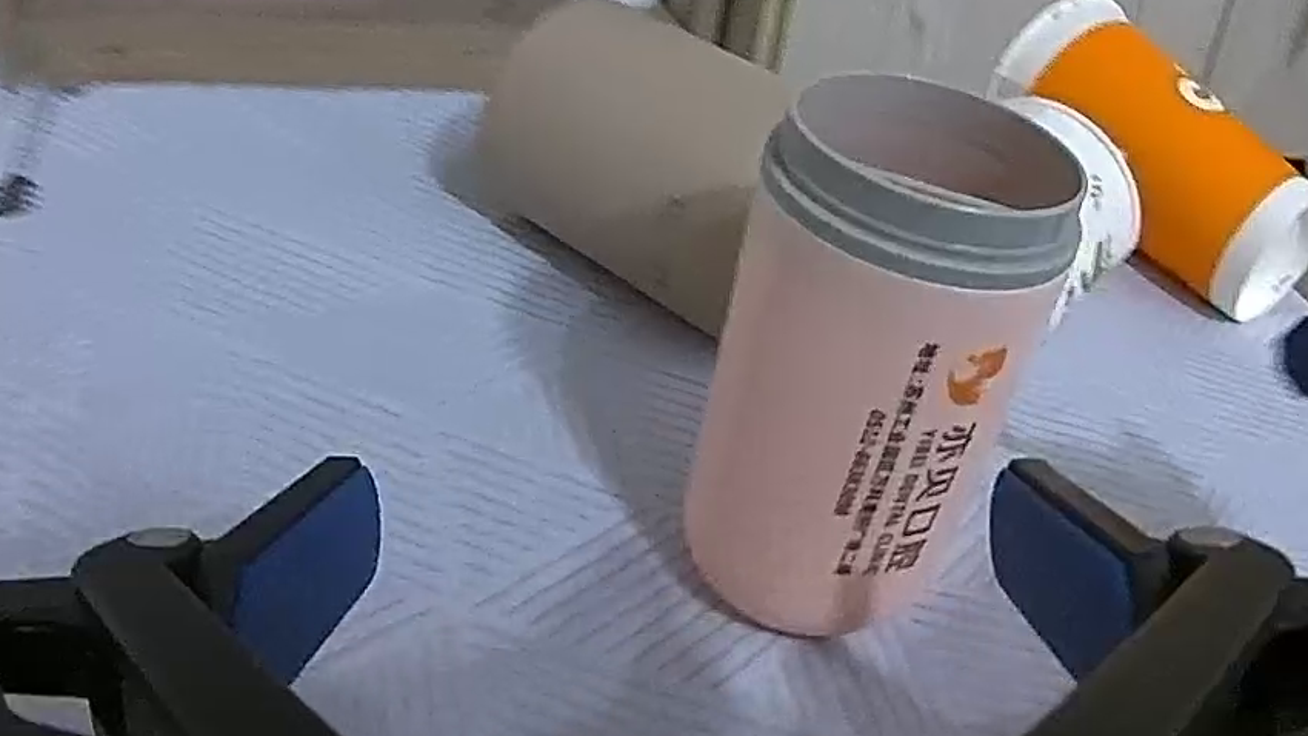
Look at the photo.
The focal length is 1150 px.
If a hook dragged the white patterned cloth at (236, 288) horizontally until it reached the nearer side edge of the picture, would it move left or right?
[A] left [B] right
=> A
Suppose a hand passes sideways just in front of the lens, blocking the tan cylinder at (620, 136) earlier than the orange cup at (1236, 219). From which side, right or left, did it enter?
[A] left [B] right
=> A
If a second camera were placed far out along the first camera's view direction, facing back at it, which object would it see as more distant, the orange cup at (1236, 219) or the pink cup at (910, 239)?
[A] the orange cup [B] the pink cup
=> B
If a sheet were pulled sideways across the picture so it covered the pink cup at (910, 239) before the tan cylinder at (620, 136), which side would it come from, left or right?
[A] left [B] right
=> B
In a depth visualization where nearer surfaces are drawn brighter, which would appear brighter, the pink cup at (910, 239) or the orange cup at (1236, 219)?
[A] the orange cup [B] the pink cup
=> B
